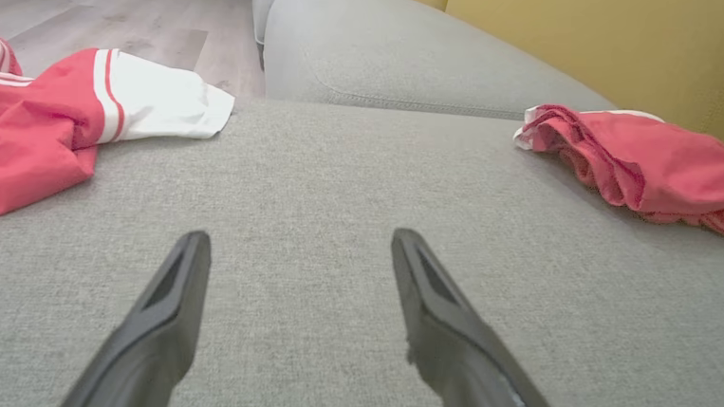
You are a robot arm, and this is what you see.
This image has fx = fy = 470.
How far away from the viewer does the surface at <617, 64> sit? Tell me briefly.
Maybe 922 millimeters.
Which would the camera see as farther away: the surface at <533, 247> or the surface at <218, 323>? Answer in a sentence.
The surface at <533, 247> is more distant.
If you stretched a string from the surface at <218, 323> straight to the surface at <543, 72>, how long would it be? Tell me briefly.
roughly 842 millimeters
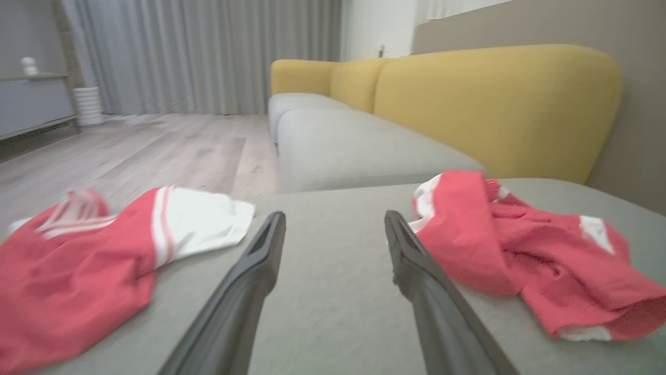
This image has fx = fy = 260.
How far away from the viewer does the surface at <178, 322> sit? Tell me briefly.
Maybe 192 millimeters.
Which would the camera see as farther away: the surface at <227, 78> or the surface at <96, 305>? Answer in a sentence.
The surface at <227, 78> is more distant.
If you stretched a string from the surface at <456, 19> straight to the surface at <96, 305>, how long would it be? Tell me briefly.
roughly 1725 millimeters
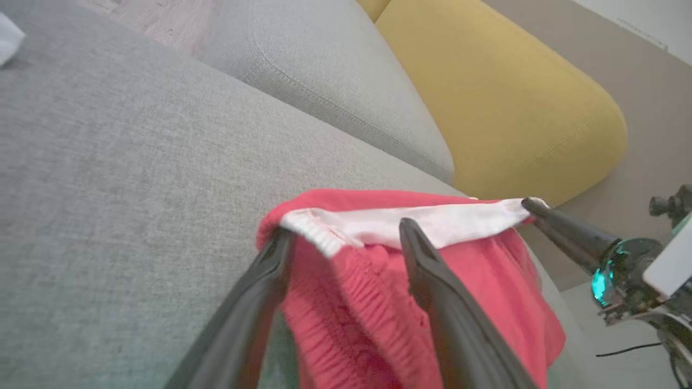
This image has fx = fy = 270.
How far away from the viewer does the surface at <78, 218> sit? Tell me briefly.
Maybe 96 millimeters.
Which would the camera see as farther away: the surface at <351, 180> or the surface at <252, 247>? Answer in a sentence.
The surface at <351, 180> is more distant.
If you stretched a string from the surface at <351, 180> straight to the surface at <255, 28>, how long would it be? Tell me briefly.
roughly 327 millimeters
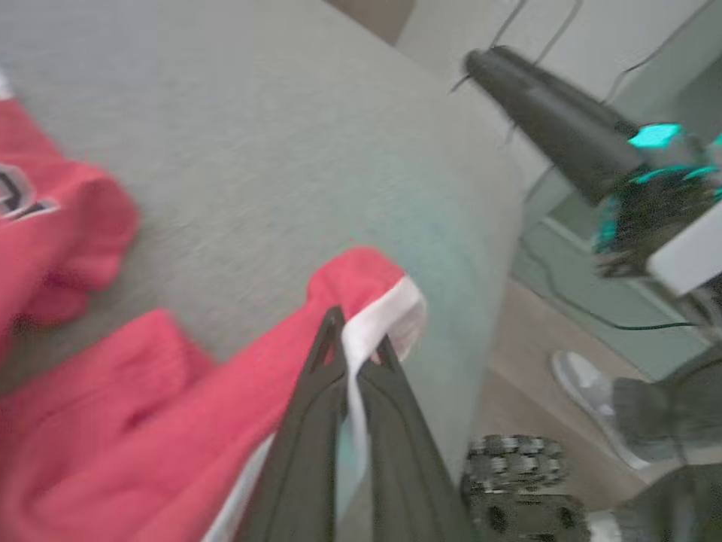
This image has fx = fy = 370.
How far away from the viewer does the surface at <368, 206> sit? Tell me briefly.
Maybe 260 millimeters.
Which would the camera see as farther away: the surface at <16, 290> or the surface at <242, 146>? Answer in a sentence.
The surface at <242, 146> is more distant.
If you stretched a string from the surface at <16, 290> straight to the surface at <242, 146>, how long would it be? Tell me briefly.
roughly 160 millimeters
